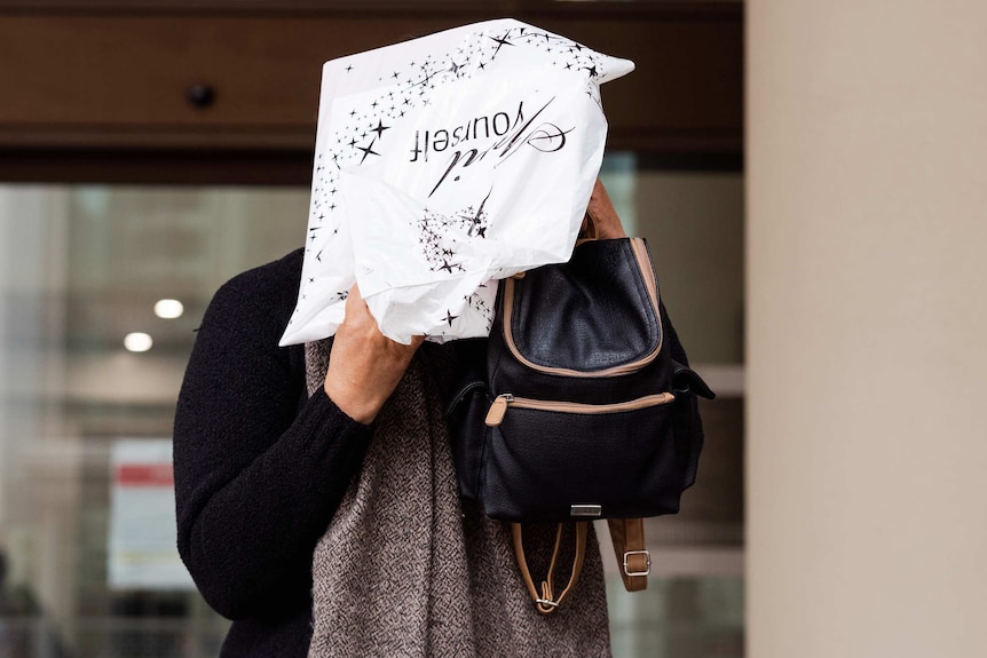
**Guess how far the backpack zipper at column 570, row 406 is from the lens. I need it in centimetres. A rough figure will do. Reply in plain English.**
From the viewpoint of this photo, the backpack zipper at column 570, row 406 is 147cm away.

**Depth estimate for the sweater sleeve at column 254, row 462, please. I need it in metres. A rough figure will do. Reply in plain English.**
The distance from the camera to the sweater sleeve at column 254, row 462 is 1.54m.

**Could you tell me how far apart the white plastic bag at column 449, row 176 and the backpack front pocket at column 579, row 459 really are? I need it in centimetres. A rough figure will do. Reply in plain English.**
The vector from the white plastic bag at column 449, row 176 to the backpack front pocket at column 579, row 459 has a length of 31cm.

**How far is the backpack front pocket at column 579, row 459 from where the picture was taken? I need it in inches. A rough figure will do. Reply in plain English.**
The backpack front pocket at column 579, row 459 appears at a camera distance of 58in.

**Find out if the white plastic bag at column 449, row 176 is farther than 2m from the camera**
No.

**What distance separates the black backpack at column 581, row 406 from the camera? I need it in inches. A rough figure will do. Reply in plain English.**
The distance from the camera to the black backpack at column 581, row 406 is 58in.

